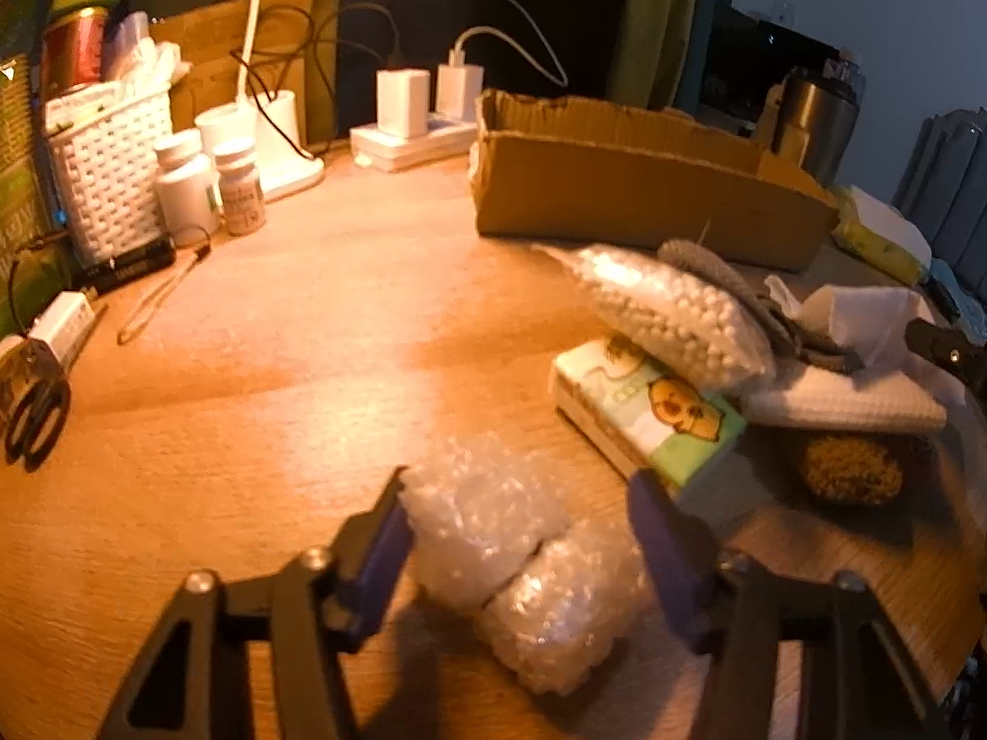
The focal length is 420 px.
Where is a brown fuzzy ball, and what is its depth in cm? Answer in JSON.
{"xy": [849, 472], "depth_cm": 12.4}
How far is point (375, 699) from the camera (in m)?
0.085
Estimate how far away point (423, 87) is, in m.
0.275
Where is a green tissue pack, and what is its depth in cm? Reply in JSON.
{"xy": [653, 420], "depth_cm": 13.2}
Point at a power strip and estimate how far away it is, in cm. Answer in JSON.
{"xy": [406, 149], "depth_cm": 30.2}
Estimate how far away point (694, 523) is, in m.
0.086
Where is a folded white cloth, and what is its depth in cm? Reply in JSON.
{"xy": [849, 403], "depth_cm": 13.4}
